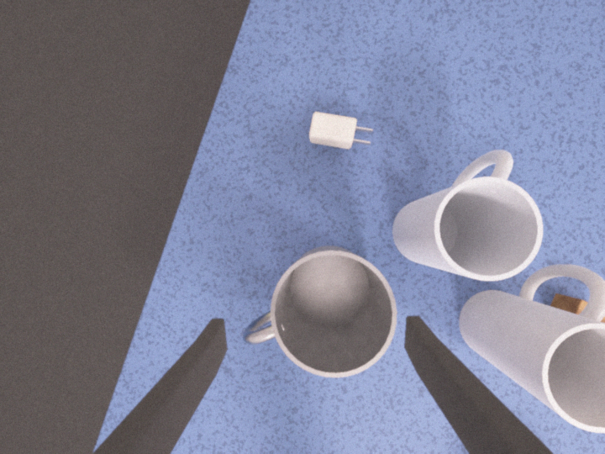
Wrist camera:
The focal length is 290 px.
The range from the camera to the spot at [448, 166] is 298 mm.
From the viewpoint of this photo, the charger at [335, 130] is 282 mm away.
A string stretched from the charger at [335, 130] to the mug at [329, 314] would measure 182 mm.
The vector from the spot at [106, 55] to the spot at [104, 281] has a length of 789 mm.
